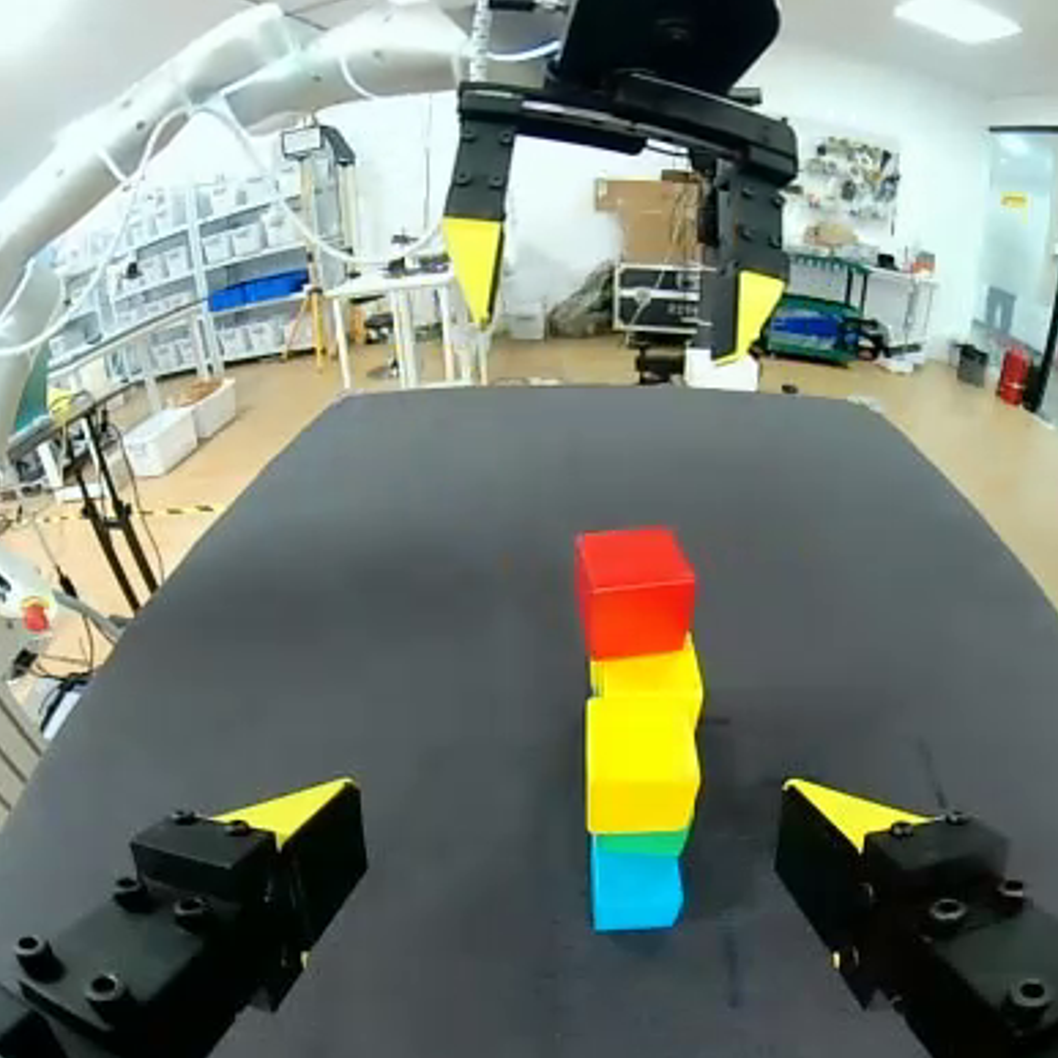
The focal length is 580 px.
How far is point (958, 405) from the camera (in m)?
3.123
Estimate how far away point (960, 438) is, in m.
2.643
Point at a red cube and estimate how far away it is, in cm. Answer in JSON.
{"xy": [632, 572], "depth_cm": 17.0}
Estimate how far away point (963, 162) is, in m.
2.934
